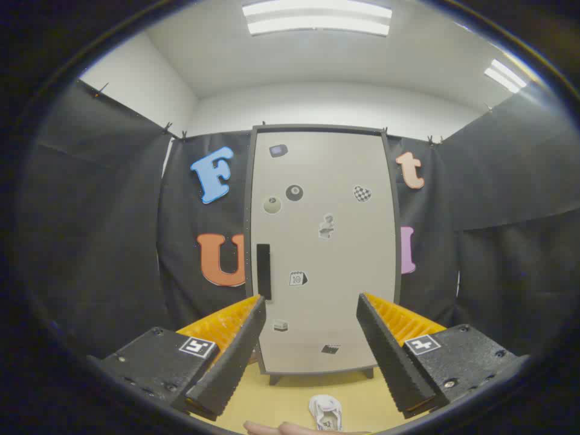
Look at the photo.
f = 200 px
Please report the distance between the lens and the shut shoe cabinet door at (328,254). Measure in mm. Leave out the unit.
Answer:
481
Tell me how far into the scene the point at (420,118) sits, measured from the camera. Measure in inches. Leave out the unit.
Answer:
50.9
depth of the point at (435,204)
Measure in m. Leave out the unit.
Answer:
0.994
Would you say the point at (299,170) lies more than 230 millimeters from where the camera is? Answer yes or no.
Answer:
yes
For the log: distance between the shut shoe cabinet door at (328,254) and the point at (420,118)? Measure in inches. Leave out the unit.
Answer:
72.4
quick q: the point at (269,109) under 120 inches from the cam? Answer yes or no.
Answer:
yes
